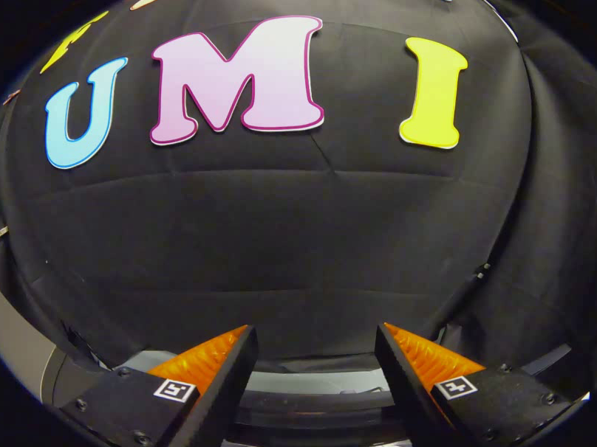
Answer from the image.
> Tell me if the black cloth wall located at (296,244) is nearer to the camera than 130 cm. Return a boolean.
True
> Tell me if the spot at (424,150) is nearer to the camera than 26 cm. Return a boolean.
False
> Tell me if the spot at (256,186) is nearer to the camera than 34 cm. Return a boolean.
False
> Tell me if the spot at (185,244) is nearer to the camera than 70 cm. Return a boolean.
True
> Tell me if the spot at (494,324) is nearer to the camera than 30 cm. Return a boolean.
False
